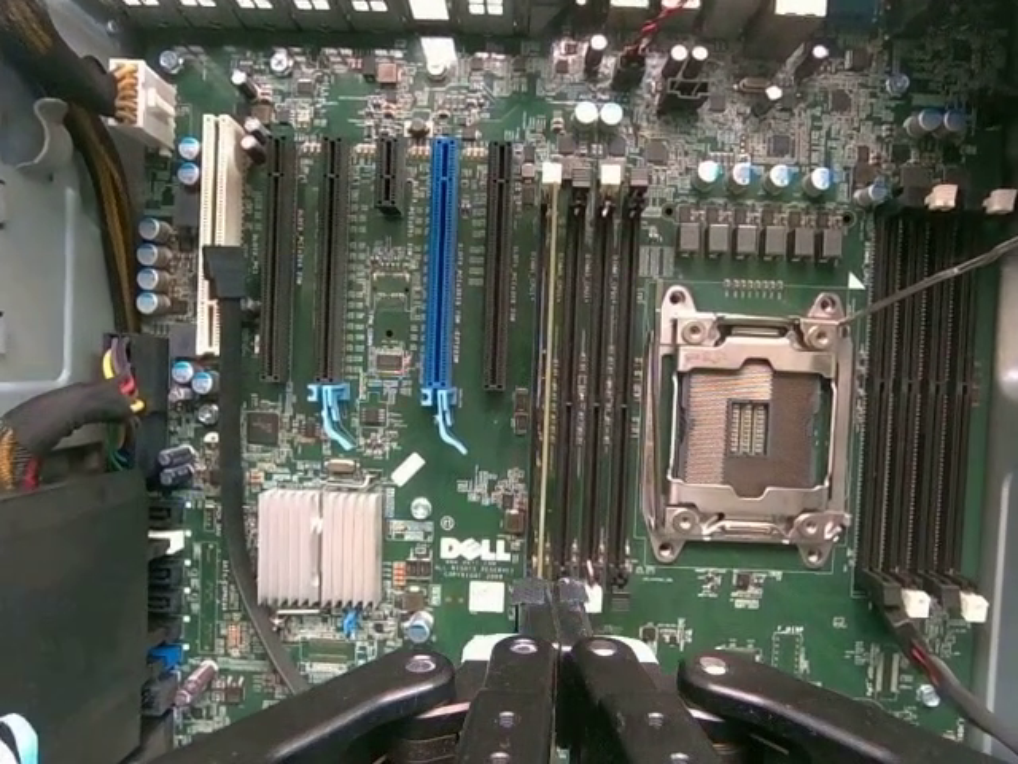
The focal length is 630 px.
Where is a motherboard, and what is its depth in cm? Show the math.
Pixel: (563, 274)
Opposite edges: (172, 375), (988, 370)
Span in the image = sqrt((988 - 172)^2 + (375 - 370)^2) = 816 px
Real span ≈ 30.5 cm
Distance from the camera = focal length * real span / span in the image = 630 * 30.5 / 816 = 23.5 cm
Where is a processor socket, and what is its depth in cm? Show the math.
Pixel: (748, 401)
Opposite edges: (743, 542), (752, 316)
Span in the image = sqrt((752 - 743)^2 + (542 - 316)^2) = 226 px
Real span ≈ 8.4 cm
Distance from the camera = focal length * real span / span in the image = 630 * 8.4 / 226 = 23.4 cm
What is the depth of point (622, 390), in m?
0.23
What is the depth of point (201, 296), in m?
0.22
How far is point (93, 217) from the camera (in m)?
0.22
